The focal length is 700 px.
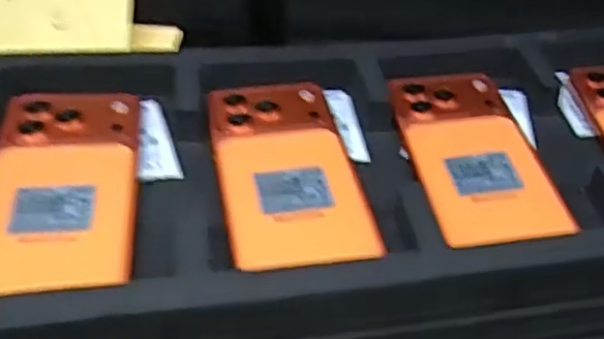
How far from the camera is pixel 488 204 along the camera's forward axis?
0.381m

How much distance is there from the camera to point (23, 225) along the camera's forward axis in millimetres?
359

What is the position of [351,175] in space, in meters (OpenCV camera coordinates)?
(0.028, 0.003, 0.399)

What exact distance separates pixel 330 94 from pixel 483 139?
0.111m

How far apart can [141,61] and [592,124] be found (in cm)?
29.0

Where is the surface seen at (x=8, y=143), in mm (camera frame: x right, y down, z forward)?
(-160, -14, 410)

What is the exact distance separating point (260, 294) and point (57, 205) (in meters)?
0.131

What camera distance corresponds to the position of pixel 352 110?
0.464 metres

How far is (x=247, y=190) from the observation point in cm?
38.8

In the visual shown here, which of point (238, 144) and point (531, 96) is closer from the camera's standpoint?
point (238, 144)

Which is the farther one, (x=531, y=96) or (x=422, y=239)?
(x=531, y=96)

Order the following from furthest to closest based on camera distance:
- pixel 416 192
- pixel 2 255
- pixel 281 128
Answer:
pixel 281 128 > pixel 416 192 > pixel 2 255

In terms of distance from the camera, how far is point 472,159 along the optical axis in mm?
410

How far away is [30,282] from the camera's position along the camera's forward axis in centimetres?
33.1

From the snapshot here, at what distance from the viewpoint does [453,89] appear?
45.9 cm

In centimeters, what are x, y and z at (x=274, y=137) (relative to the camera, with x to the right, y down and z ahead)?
(-1.6, -1.8, 42.6)

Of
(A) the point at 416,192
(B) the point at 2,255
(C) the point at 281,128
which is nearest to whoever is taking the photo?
(B) the point at 2,255

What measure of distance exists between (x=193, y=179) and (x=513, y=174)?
18.5 centimetres

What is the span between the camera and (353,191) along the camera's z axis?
389mm

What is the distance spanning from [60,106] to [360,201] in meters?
0.188

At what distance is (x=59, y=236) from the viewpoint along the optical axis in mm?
356

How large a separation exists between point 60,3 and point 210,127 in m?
0.182

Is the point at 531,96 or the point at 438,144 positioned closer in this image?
the point at 438,144
